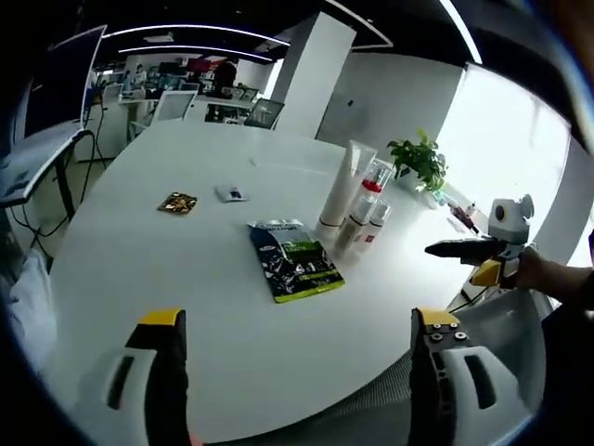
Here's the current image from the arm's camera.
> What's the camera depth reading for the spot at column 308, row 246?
33.1 cm
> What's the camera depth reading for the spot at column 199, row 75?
280.9 cm
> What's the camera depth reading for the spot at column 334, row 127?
337.8 cm
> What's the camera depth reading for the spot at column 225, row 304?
20.5 cm
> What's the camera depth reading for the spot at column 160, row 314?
7.9 cm
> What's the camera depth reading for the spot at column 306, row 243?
33.6 cm
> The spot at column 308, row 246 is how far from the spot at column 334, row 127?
362.0 cm
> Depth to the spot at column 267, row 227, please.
34.1 cm
